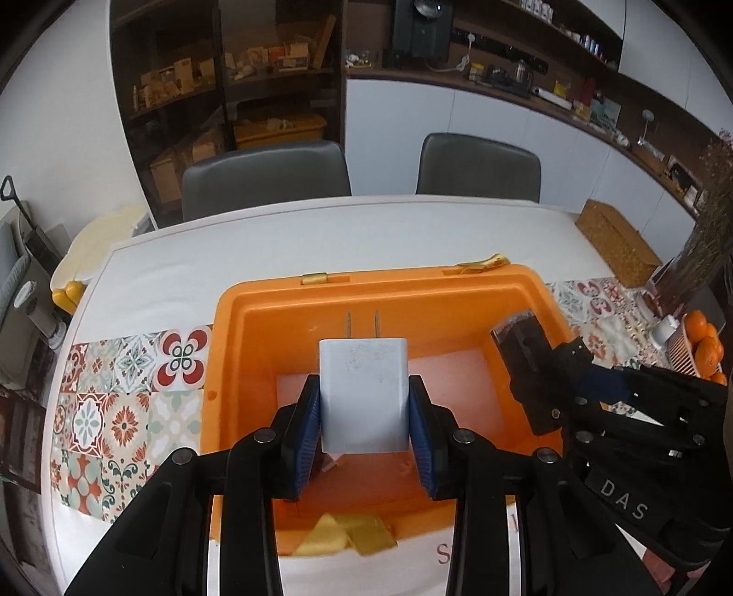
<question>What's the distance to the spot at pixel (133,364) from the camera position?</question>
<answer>11.9 inches</answer>
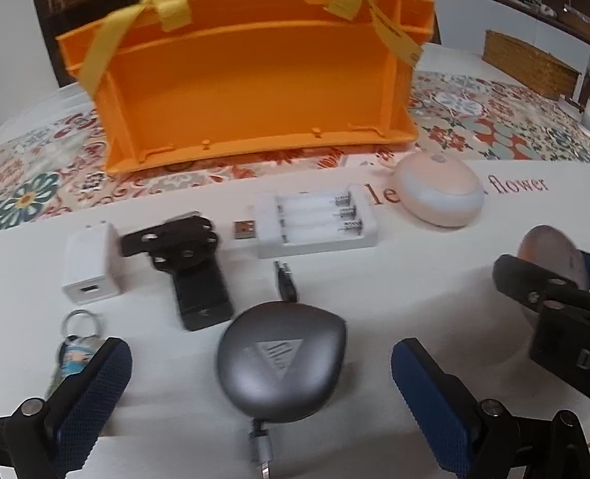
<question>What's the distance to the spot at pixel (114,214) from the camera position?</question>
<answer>8.9 inches</answer>
